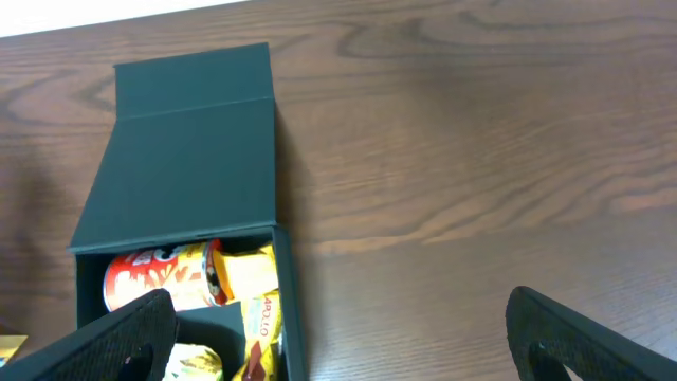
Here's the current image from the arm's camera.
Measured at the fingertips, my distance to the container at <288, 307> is 26.7 cm.
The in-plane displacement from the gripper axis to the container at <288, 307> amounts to 4.9 cm to the left and 18.0 cm down.
